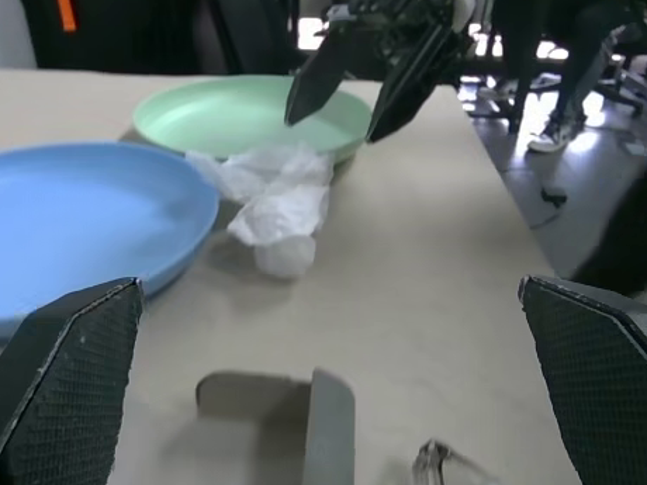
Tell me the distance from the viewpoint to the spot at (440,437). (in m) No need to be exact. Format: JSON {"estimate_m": 0.22}
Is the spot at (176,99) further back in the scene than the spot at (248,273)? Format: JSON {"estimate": true}
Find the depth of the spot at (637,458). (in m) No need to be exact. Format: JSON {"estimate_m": 0.07}
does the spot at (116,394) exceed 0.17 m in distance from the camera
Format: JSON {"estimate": false}
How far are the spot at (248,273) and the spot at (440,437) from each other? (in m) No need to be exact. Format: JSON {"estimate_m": 0.14}
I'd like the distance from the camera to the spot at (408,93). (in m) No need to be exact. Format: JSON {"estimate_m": 0.31}
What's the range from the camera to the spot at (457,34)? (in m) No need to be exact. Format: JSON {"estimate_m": 0.32}
